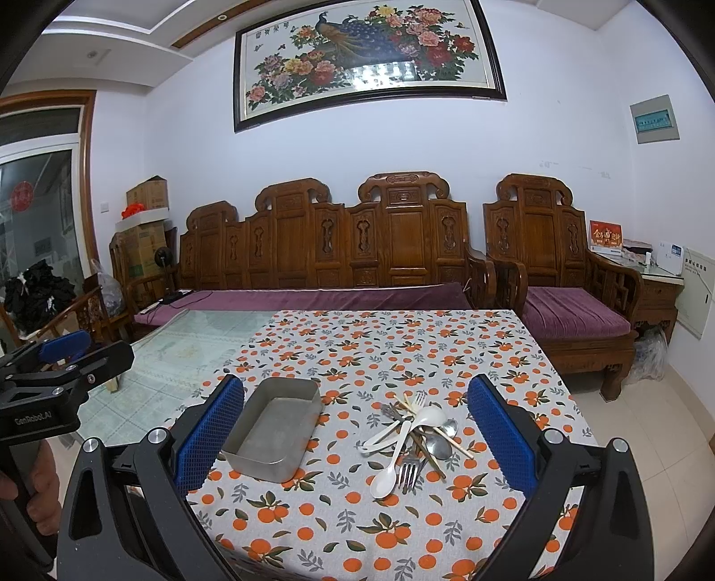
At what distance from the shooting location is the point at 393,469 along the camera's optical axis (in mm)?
349

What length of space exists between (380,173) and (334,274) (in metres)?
0.657

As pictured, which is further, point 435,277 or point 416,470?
point 435,277

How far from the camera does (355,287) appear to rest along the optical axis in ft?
5.208

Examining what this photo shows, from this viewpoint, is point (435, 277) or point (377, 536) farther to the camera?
point (435, 277)

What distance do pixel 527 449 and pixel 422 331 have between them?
2.356 feet

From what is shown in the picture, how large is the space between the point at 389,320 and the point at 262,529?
69.0 centimetres

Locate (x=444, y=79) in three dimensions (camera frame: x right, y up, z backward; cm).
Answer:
(52.4, 131.6, -117.5)

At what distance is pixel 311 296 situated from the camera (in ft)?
4.835

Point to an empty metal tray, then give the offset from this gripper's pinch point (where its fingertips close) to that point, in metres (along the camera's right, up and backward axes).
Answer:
[273,429], offset (-0.152, -0.197, -0.319)

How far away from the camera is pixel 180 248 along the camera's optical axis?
188.9 cm

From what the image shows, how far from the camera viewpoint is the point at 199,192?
70.40 inches

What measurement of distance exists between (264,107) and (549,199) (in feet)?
6.268

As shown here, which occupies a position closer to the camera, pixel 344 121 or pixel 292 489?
pixel 292 489

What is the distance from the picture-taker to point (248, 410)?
45.1cm

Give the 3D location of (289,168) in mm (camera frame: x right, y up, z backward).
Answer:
(-426, 853, -1589)

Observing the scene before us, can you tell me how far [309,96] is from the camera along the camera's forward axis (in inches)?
54.44

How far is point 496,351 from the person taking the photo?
623 millimetres
